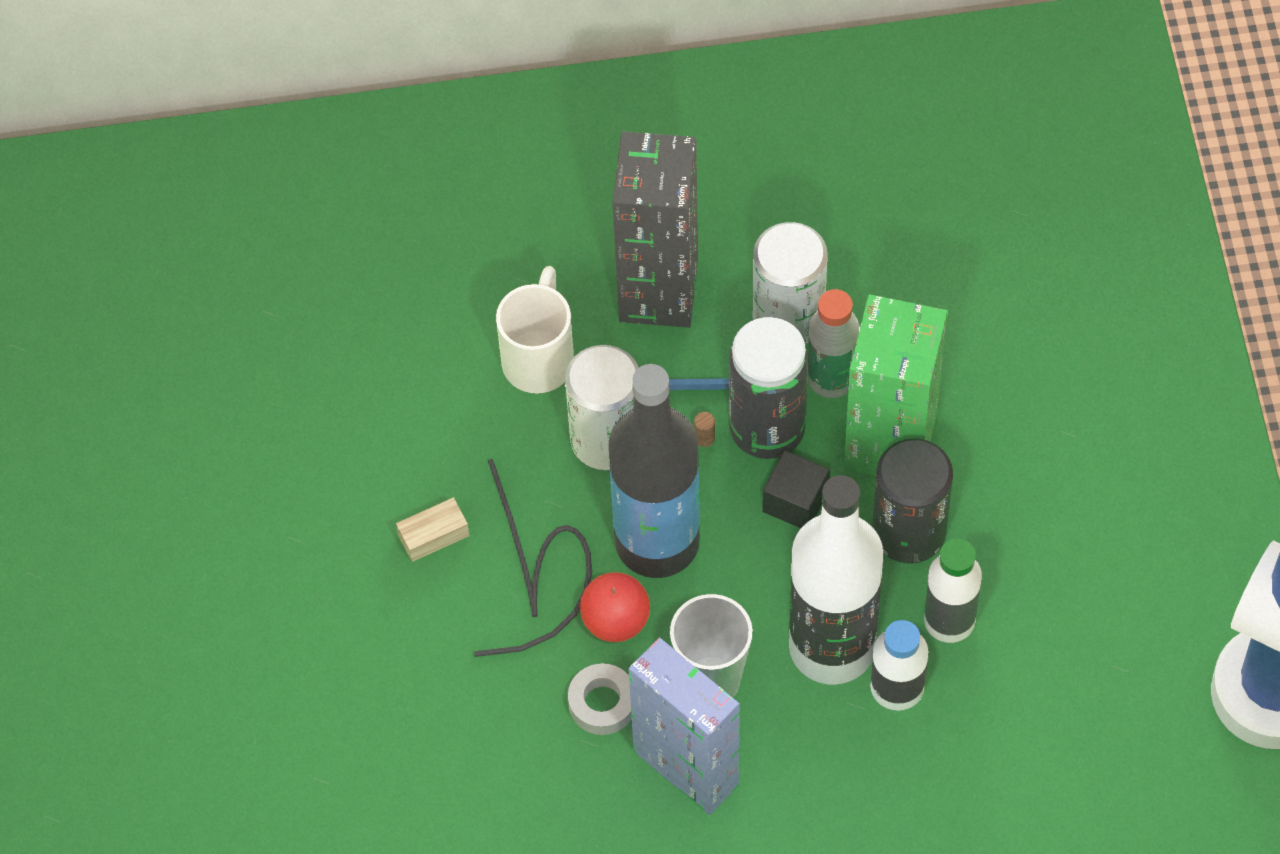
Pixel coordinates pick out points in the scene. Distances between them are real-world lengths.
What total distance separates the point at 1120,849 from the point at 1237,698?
16.6cm

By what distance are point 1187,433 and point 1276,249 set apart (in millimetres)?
1078

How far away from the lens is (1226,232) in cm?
435.1

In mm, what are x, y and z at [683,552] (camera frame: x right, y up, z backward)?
(38, -110, -3232)

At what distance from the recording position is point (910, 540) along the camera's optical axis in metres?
3.215

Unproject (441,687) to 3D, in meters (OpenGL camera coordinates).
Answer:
(-0.174, -0.228, -3.216)

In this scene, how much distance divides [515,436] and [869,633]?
39.6 centimetres

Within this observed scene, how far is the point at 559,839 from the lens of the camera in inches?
123.94

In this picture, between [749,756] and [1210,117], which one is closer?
[749,756]

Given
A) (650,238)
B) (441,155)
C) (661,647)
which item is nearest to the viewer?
(661,647)

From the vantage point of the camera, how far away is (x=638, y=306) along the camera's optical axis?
131.87 inches

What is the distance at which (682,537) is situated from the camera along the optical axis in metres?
3.204

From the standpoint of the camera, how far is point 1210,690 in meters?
3.198

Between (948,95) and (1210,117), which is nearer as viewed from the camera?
(948,95)

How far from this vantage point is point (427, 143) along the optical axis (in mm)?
3474

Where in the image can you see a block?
[432, 529]

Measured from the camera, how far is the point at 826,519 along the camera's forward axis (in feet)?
9.786

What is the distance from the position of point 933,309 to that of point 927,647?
0.952ft
